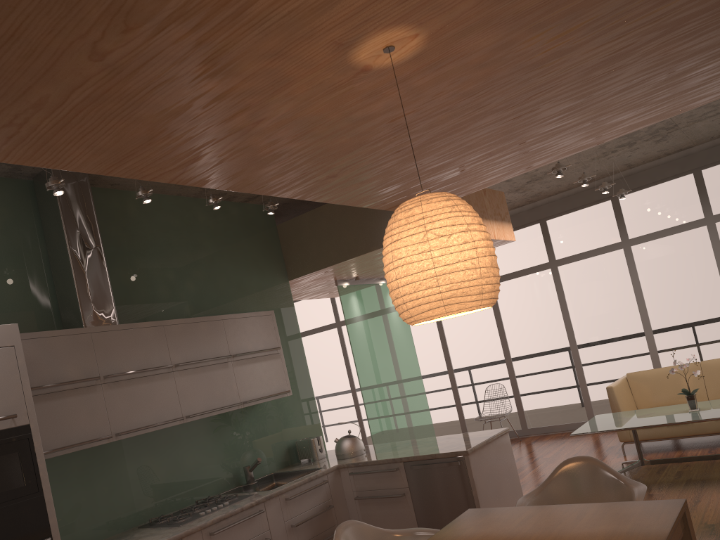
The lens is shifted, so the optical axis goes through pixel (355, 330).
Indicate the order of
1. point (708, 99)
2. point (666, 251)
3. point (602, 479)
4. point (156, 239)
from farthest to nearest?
point (666, 251) → point (156, 239) → point (708, 99) → point (602, 479)

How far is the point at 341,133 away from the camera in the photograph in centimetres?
306

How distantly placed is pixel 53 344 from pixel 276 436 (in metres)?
2.32

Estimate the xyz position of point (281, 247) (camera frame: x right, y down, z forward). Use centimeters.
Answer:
(-74, -82, 620)

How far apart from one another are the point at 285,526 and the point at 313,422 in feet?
5.30

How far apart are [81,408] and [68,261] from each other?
988 millimetres

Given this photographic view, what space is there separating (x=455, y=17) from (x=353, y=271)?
14.2ft

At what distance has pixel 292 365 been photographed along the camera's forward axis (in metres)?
5.95

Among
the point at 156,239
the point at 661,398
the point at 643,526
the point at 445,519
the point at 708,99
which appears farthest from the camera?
the point at 661,398

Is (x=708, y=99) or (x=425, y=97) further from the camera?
(x=708, y=99)

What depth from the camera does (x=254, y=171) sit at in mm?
3317

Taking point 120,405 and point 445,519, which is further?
point 445,519

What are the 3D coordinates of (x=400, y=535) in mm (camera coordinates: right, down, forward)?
(244, 1119, 3385)

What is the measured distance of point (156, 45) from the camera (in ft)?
6.45

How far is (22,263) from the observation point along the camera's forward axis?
13.5ft

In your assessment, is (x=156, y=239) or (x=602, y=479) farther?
(x=156, y=239)

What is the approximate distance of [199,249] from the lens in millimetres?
5345

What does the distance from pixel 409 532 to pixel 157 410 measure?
193 centimetres

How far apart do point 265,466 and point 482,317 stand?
5336mm

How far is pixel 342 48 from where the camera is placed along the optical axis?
7.38ft

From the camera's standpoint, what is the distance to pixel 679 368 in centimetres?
574

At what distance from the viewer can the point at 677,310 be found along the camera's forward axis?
8.14 m

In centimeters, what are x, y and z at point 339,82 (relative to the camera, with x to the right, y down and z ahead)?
(-6, -100, 251)
